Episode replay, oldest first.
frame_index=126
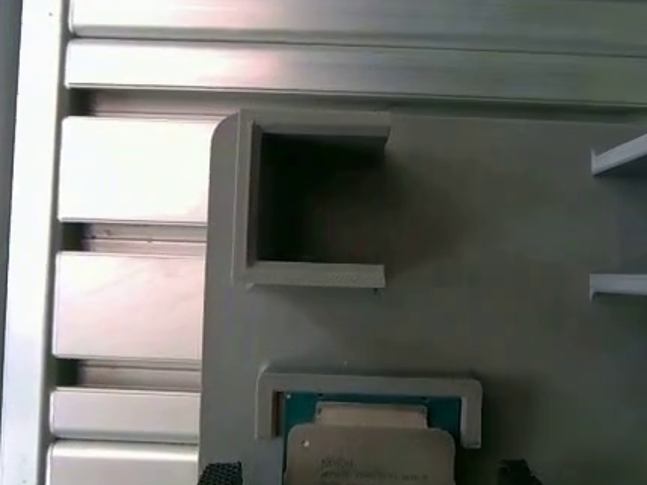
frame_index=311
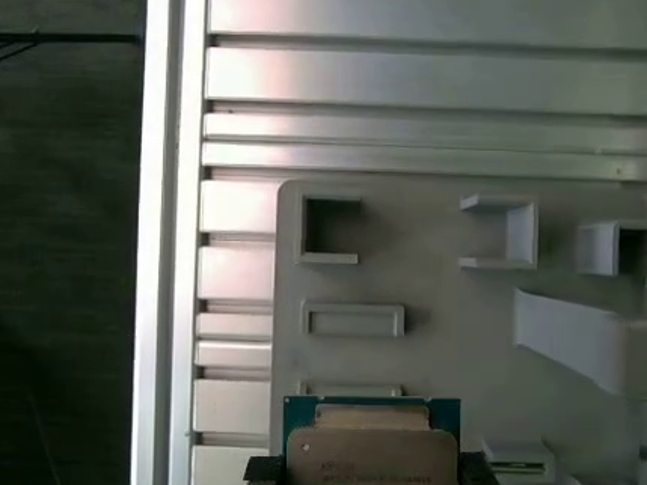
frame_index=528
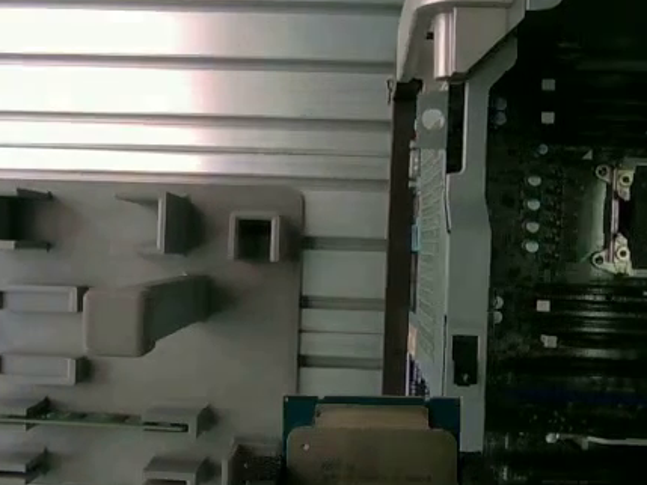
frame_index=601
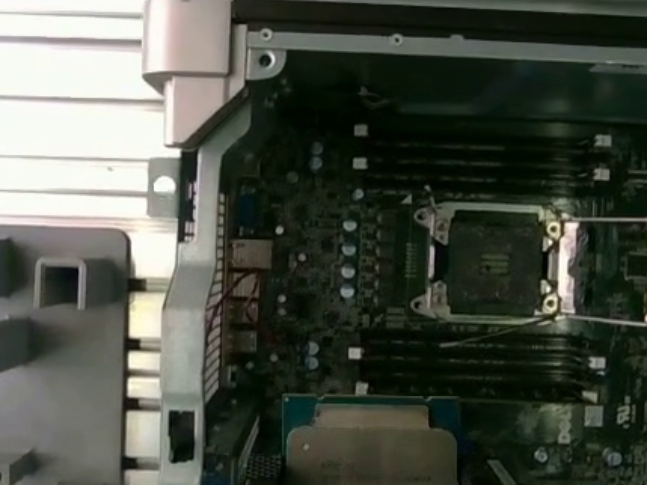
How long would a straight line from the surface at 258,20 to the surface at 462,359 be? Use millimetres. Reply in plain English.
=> The straight-line distance between the surface at 258,20 and the surface at 462,359 is 242 mm.
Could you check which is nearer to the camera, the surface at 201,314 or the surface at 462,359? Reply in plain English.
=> Comparing the surface at 201,314 and the surface at 462,359, the smaller distance from the camera belongs to the surface at 201,314.
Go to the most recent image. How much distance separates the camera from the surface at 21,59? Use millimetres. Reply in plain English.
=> The camera sees the surface at 21,59 at a depth of 401 mm.
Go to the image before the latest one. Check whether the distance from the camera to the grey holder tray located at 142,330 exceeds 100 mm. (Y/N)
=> Y
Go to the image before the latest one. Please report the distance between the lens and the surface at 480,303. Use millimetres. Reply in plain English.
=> The distance between the camera and the surface at 480,303 comes out to 229 mm.
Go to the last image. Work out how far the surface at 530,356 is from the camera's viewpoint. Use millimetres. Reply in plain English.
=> The surface at 530,356 sits 373 mm from the camera.
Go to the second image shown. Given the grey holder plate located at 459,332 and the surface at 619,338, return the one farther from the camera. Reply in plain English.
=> As for the grey holder plate located at 459,332 and the surface at 619,338, the farther away is the grey holder plate located at 459,332.
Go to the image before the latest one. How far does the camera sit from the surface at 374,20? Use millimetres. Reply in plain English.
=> The surface at 374,20 sits 403 mm from the camera.
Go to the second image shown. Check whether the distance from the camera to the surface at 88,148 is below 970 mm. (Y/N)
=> N
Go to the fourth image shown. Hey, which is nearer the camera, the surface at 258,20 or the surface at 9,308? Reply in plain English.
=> The surface at 258,20 and the surface at 9,308 differ in depth, and the closer of them is the surface at 258,20.
